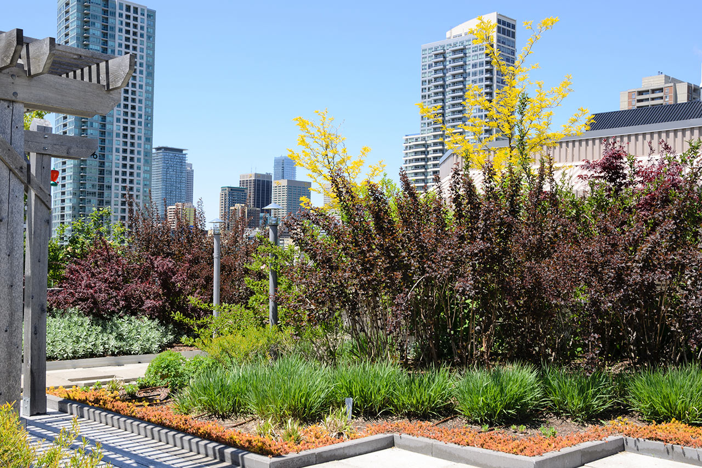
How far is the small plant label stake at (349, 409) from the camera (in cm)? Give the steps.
Edges: (348, 397), (348, 421)
Real size ≈ 23.9 cm
Size in the image = 421 - 397 = 24 px
Focal length ≈ 620 px
Distance from the camera = focal length × real size / size in the image = 620 × 23.9 / 24 = 617.4 cm
